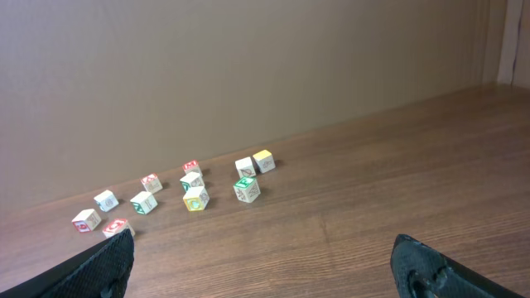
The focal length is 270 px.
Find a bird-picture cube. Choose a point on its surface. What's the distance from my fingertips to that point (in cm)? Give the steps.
Where the fingertips would meet: pixel (261, 246), depth ≈ 9.5 cm
Bird-picture cube: pixel (245, 187), depth ≈ 43.5 cm
Forward = object depth − fingertip depth = 43.5 − 9.5 = 34.0 cm
Right of the fingertips ≈ -2.7 cm
Down from the fingertips ≈ 2.9 cm
Distance = √(forward² + right² + down²) = √(34.0² + (-2.7)² + 2.9²) = 34.2 cm
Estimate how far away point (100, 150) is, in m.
0.627
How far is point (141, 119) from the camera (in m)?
0.601
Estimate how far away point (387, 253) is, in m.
0.289
